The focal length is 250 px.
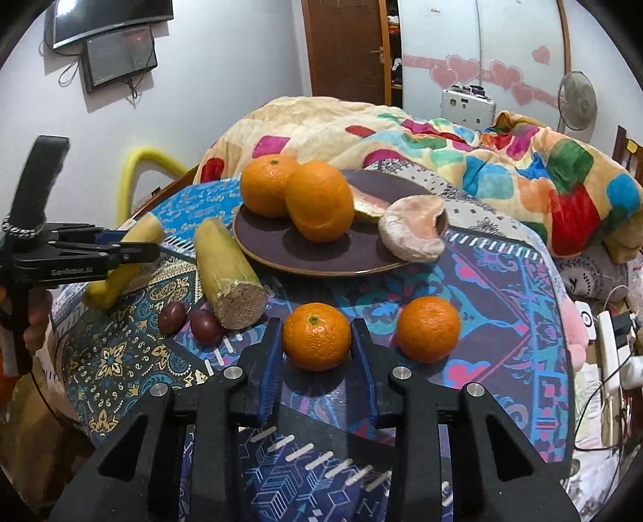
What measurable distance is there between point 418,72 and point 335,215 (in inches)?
78.05

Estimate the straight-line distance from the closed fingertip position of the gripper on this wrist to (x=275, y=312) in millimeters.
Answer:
42

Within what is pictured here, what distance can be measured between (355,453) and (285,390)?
1.97 inches

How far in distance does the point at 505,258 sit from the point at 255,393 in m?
0.222

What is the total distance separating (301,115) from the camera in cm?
64.7

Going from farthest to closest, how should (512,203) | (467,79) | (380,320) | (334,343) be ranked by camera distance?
(467,79) > (512,203) > (380,320) > (334,343)

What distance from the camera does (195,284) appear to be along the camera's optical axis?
7.49 inches

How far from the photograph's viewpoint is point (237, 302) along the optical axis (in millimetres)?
141

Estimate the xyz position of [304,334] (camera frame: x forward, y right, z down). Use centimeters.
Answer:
(10.6, -0.4, 2.9)

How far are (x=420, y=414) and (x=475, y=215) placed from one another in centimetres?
23.0

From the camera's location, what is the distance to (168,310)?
153 mm

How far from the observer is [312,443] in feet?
0.319

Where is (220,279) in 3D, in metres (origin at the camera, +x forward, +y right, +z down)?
(0.141, -0.055, 0.008)

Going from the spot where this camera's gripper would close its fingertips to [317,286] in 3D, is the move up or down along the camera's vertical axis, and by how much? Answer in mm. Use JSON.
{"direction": "up", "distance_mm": 22}

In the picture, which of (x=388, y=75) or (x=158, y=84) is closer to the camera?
(x=158, y=84)

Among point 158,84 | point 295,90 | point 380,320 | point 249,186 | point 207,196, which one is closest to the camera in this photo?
point 380,320

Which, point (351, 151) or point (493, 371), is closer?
point (493, 371)

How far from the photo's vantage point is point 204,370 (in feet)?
0.429

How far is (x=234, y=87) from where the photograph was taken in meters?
1.404

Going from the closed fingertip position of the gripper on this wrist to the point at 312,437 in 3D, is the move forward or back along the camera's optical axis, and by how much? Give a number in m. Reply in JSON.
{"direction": "back", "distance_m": 0.030}

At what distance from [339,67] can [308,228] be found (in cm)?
269.3

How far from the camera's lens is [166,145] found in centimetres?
109.4

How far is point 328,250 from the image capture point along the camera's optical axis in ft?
0.641

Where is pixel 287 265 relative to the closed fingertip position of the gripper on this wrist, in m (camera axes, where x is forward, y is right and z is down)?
(0.043, -0.019, -0.037)

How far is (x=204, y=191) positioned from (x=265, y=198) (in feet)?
0.583

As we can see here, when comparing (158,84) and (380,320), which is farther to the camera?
(158,84)

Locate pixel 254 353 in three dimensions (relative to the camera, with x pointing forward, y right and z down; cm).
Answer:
(8.7, -2.2, 3.3)
